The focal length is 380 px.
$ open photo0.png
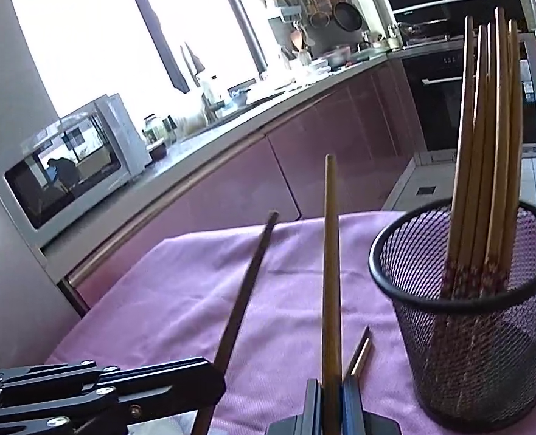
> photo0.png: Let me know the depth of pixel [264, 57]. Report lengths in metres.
2.22 m or so.
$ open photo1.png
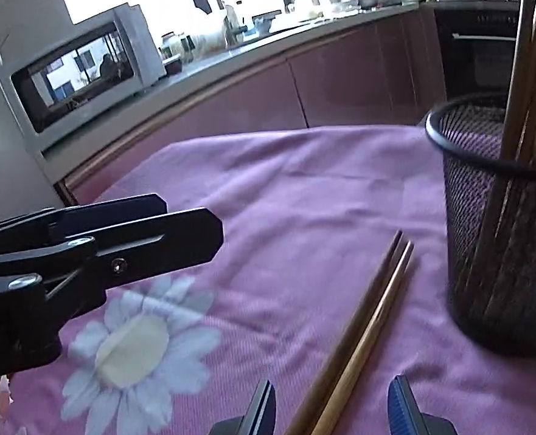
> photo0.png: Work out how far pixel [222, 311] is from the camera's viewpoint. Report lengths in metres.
0.35 m.
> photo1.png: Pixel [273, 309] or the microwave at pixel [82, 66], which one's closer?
Pixel [273, 309] is in front.
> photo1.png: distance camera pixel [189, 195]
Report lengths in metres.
0.39 m, roughly.
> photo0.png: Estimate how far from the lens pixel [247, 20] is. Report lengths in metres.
The depth is 2.13 m.
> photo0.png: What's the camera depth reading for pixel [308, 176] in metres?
That's 1.28 m.
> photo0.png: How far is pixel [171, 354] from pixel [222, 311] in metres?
Roughly 0.06 m in a straight line.
